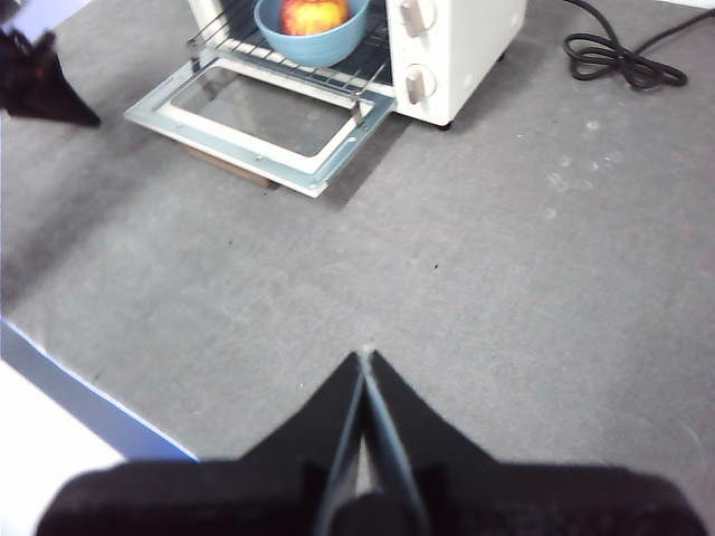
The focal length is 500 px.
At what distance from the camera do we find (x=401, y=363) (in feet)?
1.44

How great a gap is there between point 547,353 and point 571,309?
0.160 ft

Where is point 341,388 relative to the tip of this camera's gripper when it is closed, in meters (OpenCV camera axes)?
(-0.005, 0.000, -0.029)

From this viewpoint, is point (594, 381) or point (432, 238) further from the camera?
point (432, 238)

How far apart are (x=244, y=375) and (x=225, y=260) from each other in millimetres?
132

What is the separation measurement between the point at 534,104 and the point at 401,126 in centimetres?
15.8

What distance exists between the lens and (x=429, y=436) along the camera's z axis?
0.09 metres

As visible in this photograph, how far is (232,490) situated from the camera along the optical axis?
5.4 cm

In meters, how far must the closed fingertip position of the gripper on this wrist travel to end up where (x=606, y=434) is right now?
0.33

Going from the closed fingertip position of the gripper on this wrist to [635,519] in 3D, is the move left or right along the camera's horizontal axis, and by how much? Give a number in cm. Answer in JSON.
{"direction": "right", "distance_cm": 2.9}

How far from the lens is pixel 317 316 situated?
473 mm

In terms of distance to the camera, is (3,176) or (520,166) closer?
(520,166)

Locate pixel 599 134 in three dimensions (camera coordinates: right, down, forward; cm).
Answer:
(25.7, -14.6, 55.8)

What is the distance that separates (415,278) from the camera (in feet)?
1.59

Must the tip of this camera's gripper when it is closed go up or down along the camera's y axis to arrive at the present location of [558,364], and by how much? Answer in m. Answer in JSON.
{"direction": "down", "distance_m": 0.056}

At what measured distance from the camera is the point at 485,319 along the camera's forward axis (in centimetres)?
45.1

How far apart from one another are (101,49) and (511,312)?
72.6 cm

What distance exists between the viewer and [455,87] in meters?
0.53

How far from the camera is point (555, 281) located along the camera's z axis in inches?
18.28

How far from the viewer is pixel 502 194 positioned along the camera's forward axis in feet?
1.73

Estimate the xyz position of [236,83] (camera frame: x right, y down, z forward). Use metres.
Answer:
(-0.177, -0.250, 0.689)

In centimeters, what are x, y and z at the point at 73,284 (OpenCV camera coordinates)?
(-30.4, 1.8, 52.5)

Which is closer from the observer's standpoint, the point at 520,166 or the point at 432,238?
the point at 432,238

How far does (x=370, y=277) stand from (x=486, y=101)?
0.28m

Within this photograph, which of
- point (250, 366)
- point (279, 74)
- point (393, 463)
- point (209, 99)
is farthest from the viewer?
point (209, 99)

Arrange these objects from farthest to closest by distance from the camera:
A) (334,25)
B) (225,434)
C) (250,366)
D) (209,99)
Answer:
1. (209,99)
2. (334,25)
3. (250,366)
4. (225,434)

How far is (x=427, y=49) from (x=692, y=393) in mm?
378
